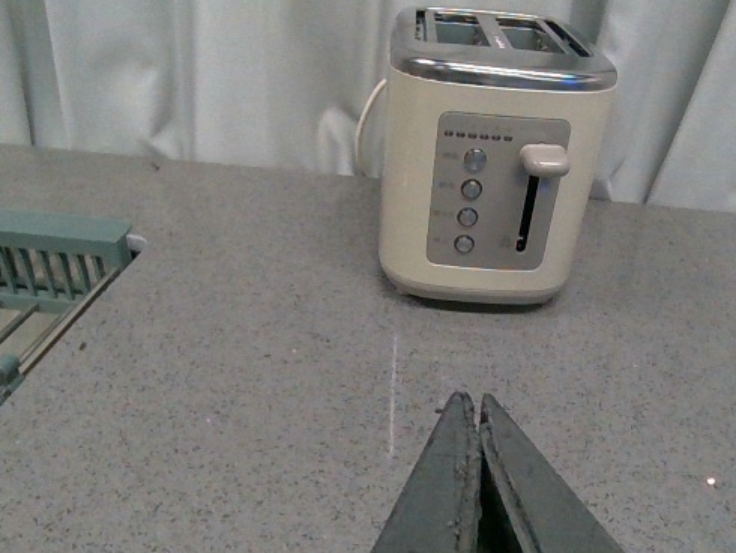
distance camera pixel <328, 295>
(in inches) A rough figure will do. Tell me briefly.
Relative to the camera, pixel <328, 295> sits at a depth of 19 in.
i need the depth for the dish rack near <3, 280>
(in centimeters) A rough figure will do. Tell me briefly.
The range from the camera to the dish rack near <3, 280> is 61 cm.
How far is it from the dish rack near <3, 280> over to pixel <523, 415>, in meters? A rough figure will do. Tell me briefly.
The distance of the dish rack near <3, 280> from pixel <523, 415> is about 0.52 m.
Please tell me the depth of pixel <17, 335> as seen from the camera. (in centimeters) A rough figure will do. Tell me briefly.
Pixel <17, 335> is at a depth of 57 cm.
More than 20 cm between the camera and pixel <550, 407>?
Yes.
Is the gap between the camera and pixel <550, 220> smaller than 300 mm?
No.
